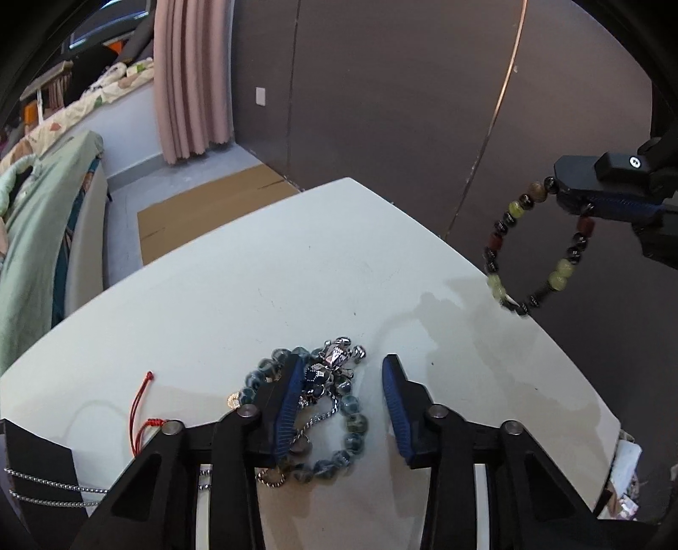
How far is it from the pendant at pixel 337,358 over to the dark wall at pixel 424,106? 58 cm
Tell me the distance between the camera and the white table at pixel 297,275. 17 cm
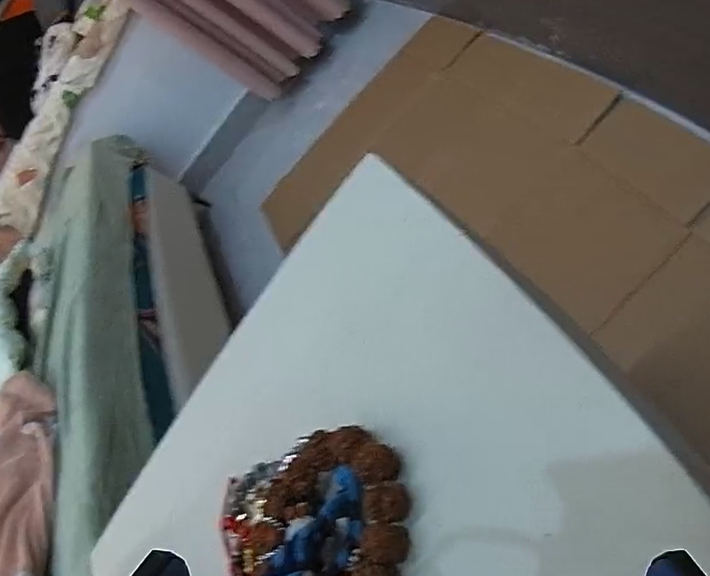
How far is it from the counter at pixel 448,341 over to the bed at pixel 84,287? 80 cm
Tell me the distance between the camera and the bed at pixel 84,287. 86 cm
